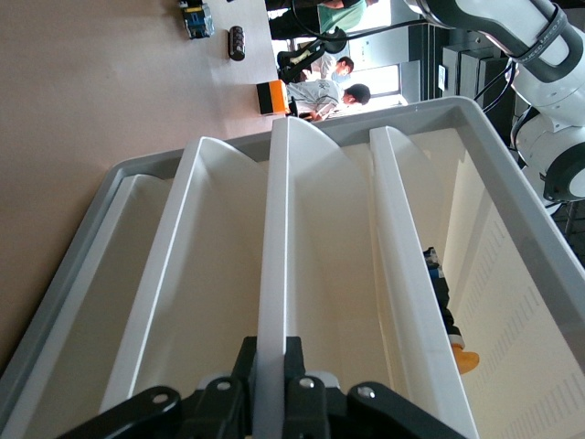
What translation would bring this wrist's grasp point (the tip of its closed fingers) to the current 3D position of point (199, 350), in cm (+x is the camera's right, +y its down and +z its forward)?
(-4.6, 1.2, 4.2)

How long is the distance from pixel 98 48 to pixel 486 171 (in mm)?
317

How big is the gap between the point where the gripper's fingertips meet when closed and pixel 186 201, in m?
0.11

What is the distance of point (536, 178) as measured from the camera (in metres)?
0.61

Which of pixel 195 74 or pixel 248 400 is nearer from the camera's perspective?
pixel 248 400

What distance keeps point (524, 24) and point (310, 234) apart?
350 mm

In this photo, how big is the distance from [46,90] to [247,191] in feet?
0.50

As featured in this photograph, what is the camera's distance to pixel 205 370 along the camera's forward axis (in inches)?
8.14

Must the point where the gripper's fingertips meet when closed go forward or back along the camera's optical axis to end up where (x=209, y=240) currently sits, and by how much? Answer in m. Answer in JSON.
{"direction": "forward", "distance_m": 0.081}

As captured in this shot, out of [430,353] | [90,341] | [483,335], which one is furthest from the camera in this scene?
[483,335]

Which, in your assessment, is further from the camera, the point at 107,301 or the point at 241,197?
the point at 241,197

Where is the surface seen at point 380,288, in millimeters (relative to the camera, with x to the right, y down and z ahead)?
(57, 44, 238)

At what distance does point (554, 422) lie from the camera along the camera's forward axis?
0.18 meters

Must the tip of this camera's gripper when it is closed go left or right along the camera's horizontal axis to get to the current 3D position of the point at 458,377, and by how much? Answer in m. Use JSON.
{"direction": "right", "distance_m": 0.076}

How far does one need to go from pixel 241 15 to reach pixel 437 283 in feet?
2.75

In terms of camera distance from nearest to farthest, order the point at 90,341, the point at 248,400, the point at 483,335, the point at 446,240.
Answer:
the point at 248,400 < the point at 90,341 < the point at 483,335 < the point at 446,240

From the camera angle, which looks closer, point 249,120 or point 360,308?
point 360,308

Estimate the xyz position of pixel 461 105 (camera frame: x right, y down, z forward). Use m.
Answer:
(0.119, -0.085, 0.253)

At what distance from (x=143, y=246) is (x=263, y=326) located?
0.16 metres

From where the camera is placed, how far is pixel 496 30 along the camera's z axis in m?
0.39

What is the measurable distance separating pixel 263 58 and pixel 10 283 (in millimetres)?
1019

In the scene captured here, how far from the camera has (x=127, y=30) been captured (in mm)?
342

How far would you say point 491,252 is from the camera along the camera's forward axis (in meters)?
0.23

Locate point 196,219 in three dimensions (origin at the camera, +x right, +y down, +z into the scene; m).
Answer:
(-0.065, -0.002, 0.234)

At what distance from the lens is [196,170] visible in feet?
0.82

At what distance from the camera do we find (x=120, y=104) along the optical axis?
0.32 m

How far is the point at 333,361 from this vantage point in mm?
303
